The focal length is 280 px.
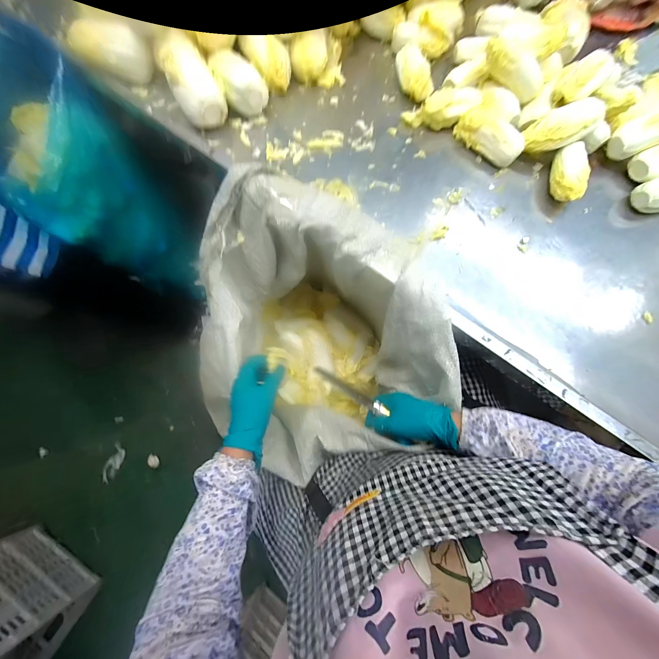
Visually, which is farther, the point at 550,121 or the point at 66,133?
the point at 66,133

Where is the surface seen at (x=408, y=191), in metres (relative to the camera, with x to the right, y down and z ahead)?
(0.136, -0.237, 0.480)

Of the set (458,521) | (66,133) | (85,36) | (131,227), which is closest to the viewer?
(458,521)

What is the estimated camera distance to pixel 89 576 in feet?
3.530

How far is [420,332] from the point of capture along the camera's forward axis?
40.5cm

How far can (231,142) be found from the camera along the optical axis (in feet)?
1.680

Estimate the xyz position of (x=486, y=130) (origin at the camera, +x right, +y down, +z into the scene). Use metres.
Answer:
(0.258, -0.327, 0.461)

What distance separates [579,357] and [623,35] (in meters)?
0.729

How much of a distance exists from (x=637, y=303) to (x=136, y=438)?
1581mm

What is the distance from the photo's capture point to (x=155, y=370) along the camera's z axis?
124.8 cm

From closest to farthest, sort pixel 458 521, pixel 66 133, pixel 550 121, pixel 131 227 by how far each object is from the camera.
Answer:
pixel 458 521, pixel 550 121, pixel 66 133, pixel 131 227

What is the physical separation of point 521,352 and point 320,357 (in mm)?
414

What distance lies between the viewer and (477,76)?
1.645 ft

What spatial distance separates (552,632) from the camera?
148 millimetres

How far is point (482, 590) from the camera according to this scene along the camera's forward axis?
0.183 meters

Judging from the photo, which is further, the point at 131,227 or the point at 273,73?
the point at 131,227

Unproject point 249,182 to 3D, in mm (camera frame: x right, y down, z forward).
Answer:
(-128, -236, 451)

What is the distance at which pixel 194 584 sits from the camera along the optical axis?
0.921ft

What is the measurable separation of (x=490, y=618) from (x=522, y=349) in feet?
1.067

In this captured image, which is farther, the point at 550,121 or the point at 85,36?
the point at 85,36

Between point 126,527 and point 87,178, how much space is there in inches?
50.10

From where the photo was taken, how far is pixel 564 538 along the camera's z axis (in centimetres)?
17.8

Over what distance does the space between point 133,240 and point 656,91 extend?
1.284m
